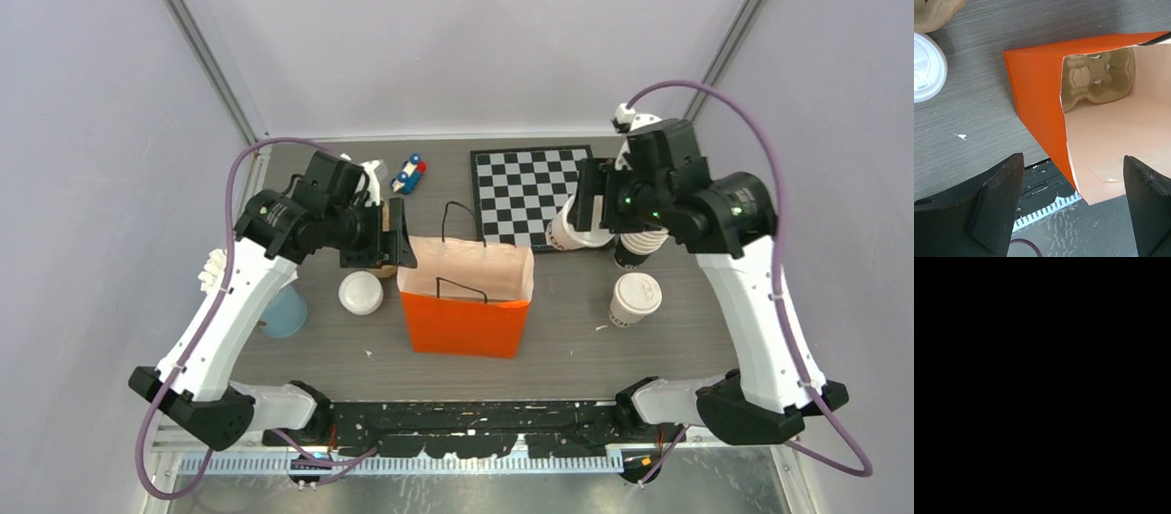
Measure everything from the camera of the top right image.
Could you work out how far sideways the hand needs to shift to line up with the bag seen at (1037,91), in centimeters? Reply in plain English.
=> Relative to the jaws, the side-to-side position of the bag seen at (1037,91) is 3.4 cm to the left.
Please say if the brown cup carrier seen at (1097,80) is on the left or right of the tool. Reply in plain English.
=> To center on the brown cup carrier seen at (1097,80), the arm must translate right.
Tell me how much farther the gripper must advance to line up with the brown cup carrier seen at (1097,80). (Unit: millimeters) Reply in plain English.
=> Ignoring sideways offset, the brown cup carrier seen at (1097,80) is ahead of the fingertips along the gripper's pointing direction by 265 mm.
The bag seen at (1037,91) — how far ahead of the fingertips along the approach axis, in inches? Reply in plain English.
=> Measured along the approach axis, the fingertips are short of the bag seen at (1037,91) by 3.4 in.
